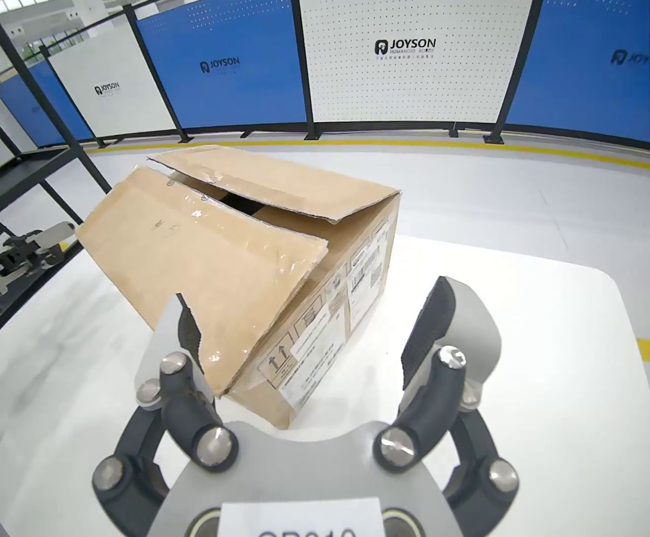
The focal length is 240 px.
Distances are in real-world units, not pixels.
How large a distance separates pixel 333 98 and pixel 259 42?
692mm

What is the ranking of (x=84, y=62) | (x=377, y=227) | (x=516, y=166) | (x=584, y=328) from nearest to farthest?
1. (x=377, y=227)
2. (x=584, y=328)
3. (x=516, y=166)
4. (x=84, y=62)

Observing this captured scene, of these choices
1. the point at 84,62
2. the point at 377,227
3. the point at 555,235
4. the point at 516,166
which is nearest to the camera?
the point at 377,227

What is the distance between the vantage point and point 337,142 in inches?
82.67

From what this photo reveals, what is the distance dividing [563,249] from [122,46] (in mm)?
3589

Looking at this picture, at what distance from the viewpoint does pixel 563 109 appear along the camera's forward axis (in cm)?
155.5

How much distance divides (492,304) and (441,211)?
125.8cm

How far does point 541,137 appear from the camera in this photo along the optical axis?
180.0 cm

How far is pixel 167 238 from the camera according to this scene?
231 millimetres

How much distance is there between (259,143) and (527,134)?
2.29m

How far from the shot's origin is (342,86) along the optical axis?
1.90 meters

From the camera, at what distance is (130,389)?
1.059ft

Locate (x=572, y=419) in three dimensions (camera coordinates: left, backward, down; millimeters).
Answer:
(-272, -241, 148)

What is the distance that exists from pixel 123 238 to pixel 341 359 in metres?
0.28

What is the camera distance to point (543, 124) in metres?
1.68

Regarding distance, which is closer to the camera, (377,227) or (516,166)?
(377,227)

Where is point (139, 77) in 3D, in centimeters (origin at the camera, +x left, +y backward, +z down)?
(164.8, -213.3, -187.8)

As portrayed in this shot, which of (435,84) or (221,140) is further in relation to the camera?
(221,140)

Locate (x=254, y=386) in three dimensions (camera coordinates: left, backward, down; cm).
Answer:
(4.3, -17.4, 7.7)

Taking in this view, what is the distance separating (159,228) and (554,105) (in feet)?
8.46

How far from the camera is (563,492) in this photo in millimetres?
207

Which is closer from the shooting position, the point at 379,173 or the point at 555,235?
the point at 555,235

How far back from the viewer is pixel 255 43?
1.77 metres
